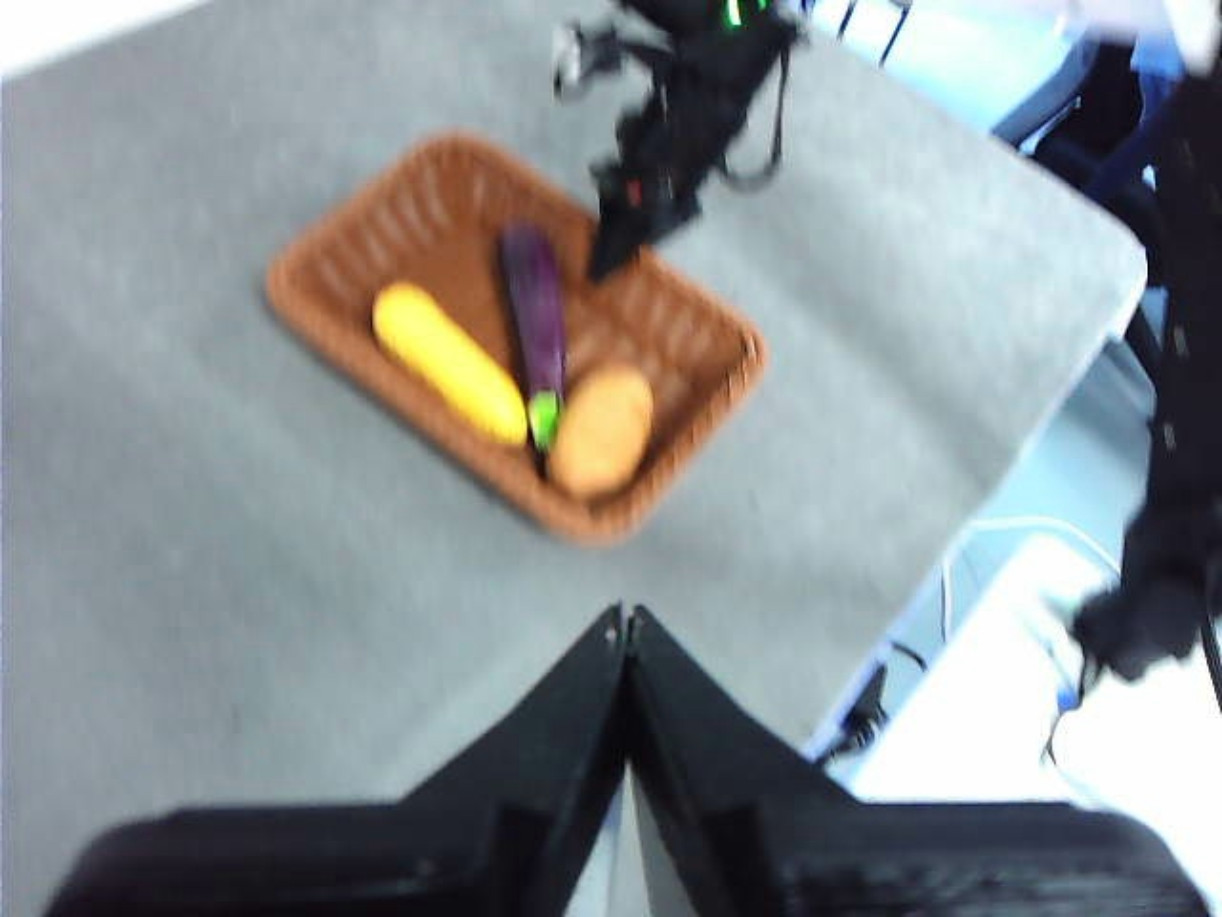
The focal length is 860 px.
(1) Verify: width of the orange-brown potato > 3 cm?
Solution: Yes.
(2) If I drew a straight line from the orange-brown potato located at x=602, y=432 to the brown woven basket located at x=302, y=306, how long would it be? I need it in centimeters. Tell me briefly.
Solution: About 21.0 cm, straight-line.
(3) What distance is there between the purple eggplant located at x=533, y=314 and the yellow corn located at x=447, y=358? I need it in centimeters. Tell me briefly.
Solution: Best guess: 7.8 cm.
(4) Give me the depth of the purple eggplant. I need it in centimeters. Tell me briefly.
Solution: About 62.1 cm.
